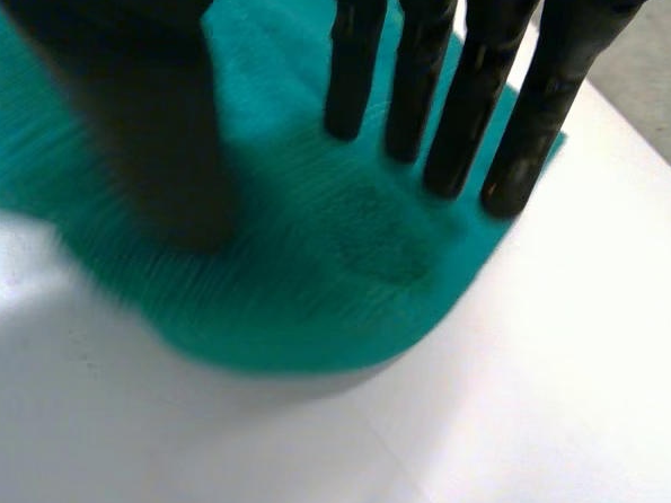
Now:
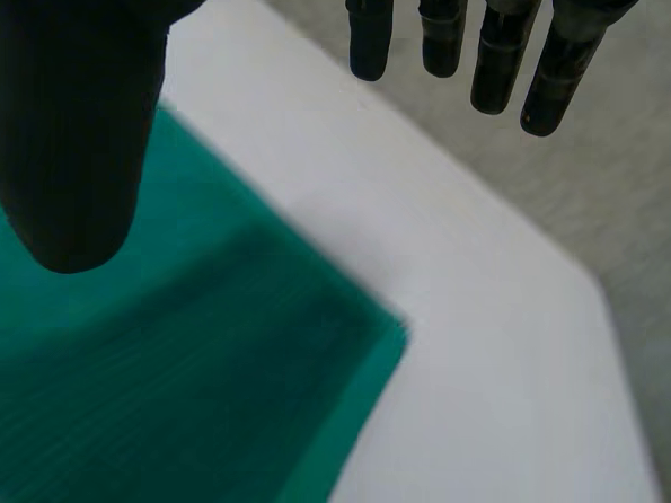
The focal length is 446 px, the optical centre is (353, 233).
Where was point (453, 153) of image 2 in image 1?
[656, 127]
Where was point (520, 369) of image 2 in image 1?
out of view
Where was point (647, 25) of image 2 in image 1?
out of view
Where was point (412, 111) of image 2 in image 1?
[611, 72]
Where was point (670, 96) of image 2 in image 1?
out of view
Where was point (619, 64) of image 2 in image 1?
out of view
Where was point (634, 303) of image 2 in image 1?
out of view
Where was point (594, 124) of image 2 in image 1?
out of view
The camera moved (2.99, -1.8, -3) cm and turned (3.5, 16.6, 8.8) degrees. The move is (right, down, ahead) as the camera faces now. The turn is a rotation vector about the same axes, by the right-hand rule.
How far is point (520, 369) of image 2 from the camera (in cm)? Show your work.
Match in image 1: out of view, so can't triangulate
Depth ~ 36.6 cm
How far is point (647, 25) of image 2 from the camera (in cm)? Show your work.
Match in image 1: out of view, so can't triangulate
Depth ~ 50.6 cm
